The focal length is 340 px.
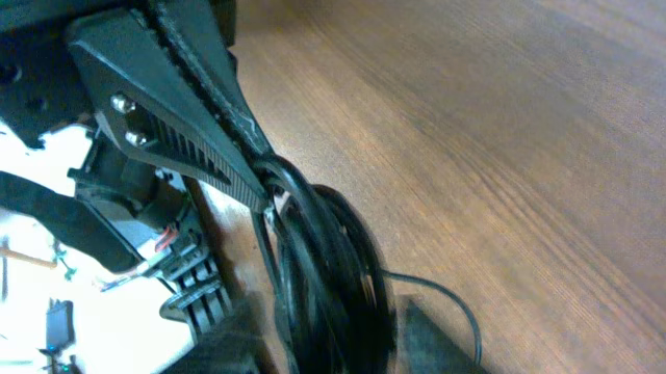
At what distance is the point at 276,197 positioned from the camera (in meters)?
0.130

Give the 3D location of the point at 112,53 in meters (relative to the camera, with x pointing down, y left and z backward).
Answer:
(-0.042, 0.068, -0.105)

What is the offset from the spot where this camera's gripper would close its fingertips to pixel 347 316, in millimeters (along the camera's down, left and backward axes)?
(6, -6, -12)

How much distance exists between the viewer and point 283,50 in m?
0.619

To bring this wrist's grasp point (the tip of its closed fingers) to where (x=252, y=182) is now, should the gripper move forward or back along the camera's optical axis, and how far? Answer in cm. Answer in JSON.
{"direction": "forward", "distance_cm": 2.6}

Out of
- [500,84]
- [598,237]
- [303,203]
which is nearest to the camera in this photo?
[303,203]

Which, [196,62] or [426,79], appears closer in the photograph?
[196,62]

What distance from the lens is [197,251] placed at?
43.6cm

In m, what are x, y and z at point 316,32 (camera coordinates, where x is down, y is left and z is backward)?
(-0.281, 0.024, -0.615)

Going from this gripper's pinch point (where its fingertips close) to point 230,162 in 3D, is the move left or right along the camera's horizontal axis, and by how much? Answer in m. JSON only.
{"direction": "left", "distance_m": 0.034}

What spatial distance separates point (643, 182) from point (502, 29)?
285 mm

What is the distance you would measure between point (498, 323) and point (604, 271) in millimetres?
115

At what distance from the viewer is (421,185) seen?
424mm

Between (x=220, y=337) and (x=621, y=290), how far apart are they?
1.309 feet

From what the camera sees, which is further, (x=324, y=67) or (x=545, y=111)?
(x=324, y=67)

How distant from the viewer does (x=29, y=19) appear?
0.098m

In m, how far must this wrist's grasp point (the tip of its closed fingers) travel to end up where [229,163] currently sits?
0.060

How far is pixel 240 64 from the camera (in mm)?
635

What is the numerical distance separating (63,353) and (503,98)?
1.853 meters

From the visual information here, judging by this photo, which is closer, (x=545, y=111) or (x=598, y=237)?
(x=598, y=237)

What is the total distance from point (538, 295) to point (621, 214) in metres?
0.125

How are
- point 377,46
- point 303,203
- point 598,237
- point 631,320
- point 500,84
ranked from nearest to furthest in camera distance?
point 303,203, point 631,320, point 598,237, point 500,84, point 377,46

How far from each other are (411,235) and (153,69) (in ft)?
1.121

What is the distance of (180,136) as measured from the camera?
13.8 centimetres

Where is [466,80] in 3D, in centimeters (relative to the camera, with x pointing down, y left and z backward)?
(-15.1, -19.4, -47.9)

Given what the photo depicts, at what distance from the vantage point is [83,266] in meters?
1.591

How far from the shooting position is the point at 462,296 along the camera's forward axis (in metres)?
0.355
